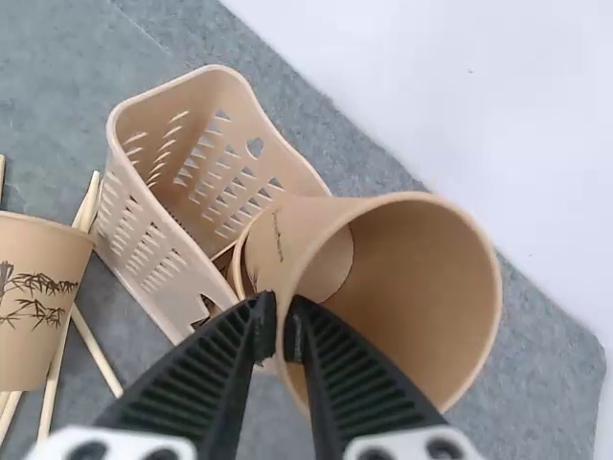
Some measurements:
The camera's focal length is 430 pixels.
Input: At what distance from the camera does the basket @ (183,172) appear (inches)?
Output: It's about 11.8 inches away.
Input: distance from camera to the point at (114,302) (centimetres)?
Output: Maybe 30.3 centimetres.
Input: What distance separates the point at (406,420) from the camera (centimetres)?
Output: 8.4 centimetres, roughly.
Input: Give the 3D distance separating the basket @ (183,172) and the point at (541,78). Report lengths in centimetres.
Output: About 29.2 centimetres, straight-line.
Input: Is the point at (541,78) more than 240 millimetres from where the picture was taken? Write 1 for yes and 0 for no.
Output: 1
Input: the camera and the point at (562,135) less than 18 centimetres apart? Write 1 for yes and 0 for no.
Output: 0
